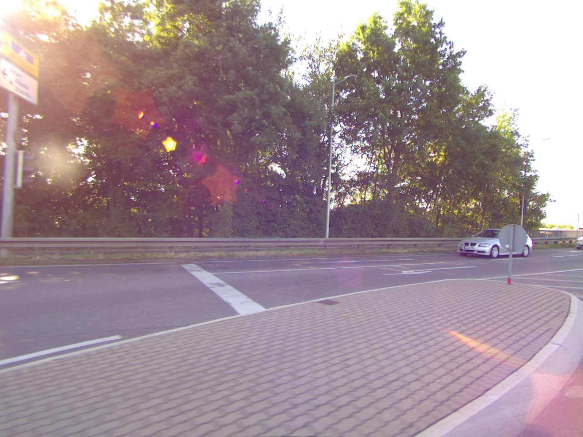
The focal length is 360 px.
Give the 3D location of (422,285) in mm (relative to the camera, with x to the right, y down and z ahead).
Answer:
(2757, 1365, 7537)

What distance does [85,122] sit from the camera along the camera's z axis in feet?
61.4

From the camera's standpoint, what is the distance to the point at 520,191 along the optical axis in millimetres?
28903

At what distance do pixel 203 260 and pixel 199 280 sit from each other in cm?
392

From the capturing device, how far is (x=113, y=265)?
10.7 metres

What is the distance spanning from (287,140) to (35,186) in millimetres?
12674

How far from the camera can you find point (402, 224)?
2500 cm

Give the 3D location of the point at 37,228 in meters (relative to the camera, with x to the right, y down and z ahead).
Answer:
(-10.31, 0.41, 14.69)

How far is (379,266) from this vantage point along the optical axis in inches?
460

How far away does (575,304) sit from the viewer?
613cm

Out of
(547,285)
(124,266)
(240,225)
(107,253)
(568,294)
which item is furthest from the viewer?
(240,225)

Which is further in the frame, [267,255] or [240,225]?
[240,225]

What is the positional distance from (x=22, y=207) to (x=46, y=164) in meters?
3.73

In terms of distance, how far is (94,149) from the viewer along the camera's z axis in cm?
1615

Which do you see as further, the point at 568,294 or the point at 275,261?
the point at 275,261

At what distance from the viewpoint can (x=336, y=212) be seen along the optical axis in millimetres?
21718

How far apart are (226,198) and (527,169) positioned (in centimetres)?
2460

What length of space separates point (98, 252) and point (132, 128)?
338 inches

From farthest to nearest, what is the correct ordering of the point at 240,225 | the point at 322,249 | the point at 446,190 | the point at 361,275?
the point at 446,190 → the point at 240,225 → the point at 322,249 → the point at 361,275

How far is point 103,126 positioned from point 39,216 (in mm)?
4669

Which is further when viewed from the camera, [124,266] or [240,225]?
[240,225]

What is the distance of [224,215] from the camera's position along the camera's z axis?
17.8 metres

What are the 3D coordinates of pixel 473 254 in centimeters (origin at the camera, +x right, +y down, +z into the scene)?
(873, 168, 1708)
